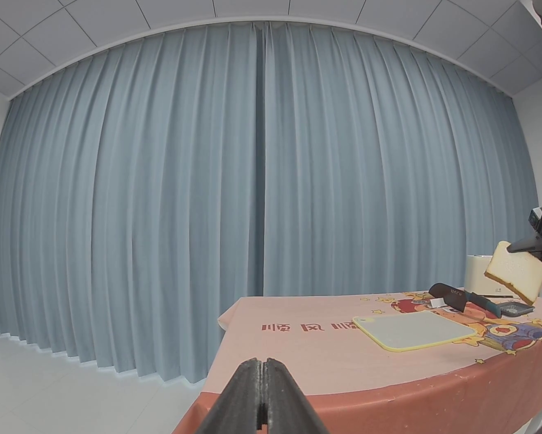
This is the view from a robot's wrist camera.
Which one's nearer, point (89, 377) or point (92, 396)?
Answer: point (92, 396)
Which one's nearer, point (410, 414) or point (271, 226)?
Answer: point (410, 414)
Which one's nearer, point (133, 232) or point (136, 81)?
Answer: point (133, 232)
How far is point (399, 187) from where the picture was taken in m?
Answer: 1.38
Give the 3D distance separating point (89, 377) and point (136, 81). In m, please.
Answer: 2.29
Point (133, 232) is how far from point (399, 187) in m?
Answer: 1.80
